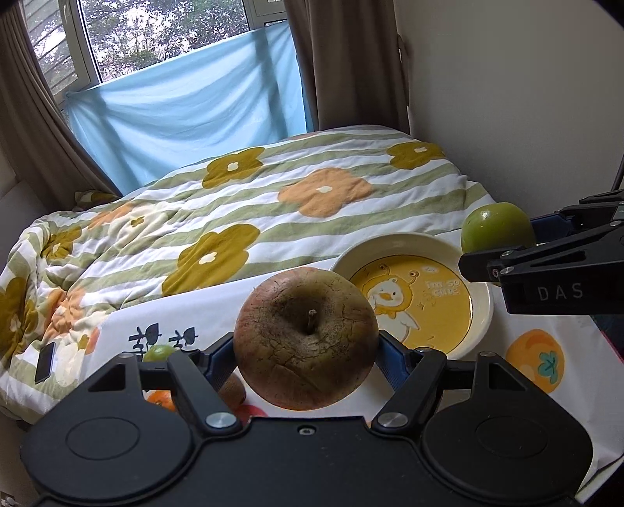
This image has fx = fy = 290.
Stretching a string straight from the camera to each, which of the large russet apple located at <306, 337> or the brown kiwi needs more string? the brown kiwi
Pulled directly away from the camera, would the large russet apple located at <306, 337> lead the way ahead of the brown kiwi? no
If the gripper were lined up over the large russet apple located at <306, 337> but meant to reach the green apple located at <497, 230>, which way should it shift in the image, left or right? right
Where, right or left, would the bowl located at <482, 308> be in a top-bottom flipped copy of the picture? right
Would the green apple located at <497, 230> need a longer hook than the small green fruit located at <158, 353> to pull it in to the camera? no
